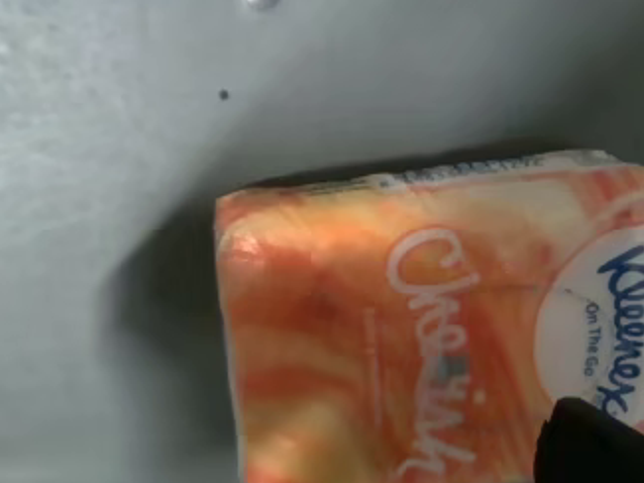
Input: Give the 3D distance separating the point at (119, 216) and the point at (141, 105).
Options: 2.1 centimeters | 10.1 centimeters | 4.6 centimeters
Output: 2.1 centimeters
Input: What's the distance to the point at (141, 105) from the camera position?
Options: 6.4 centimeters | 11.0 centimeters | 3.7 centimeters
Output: 11.0 centimeters
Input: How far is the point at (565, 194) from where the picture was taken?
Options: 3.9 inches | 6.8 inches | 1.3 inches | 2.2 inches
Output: 3.9 inches
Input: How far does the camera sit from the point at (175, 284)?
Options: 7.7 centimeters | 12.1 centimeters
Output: 12.1 centimeters
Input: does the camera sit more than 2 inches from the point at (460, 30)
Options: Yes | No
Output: Yes
